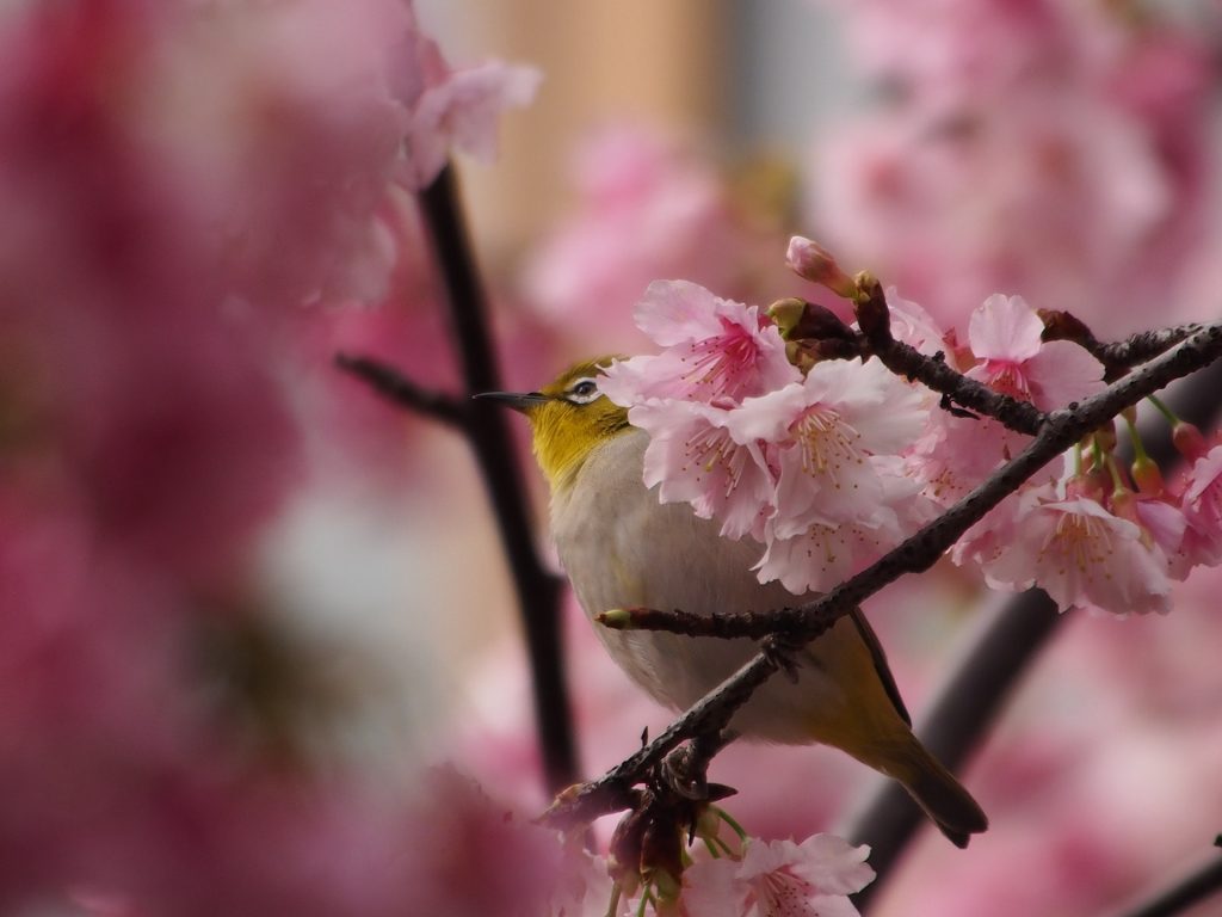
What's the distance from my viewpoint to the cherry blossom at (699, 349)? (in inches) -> 12.9in
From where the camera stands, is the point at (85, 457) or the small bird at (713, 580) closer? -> The point at (85, 457)
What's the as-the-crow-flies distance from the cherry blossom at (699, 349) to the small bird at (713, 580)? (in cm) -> 8.4cm
